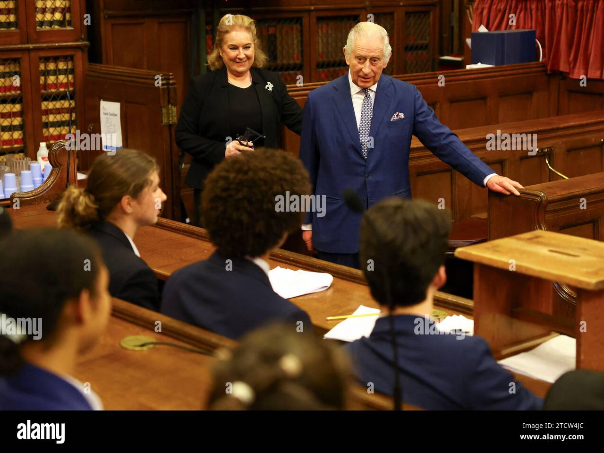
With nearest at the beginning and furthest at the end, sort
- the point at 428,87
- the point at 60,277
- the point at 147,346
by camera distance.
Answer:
the point at 60,277 < the point at 147,346 < the point at 428,87

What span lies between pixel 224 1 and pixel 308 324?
5.26 meters

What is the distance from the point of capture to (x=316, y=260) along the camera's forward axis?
118 inches

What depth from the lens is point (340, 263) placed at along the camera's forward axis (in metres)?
3.65

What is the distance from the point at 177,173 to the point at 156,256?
236cm

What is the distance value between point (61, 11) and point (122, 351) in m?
4.17

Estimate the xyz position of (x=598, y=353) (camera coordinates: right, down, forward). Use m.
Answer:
(0.72, 0.31, 2.03)

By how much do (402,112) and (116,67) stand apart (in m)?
2.71

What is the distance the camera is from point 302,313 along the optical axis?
76.7 inches

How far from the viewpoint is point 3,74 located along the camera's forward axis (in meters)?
5.46

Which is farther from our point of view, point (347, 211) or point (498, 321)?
point (347, 211)

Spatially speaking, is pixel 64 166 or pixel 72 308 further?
pixel 64 166

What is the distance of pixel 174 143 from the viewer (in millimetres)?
5377

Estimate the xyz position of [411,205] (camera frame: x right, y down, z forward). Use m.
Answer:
(0.22, -0.04, 1.70)

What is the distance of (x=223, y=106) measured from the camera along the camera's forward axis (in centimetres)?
387

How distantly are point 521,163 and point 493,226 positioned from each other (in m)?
1.85

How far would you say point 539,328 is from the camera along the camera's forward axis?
2370mm

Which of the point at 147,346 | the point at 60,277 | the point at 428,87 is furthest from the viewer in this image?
the point at 428,87

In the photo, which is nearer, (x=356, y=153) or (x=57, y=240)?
(x=57, y=240)

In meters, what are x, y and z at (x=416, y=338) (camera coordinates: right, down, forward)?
(0.22, 0.22, 1.64)

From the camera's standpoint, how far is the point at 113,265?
240cm

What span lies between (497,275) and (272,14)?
5299mm

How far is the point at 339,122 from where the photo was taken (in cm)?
354
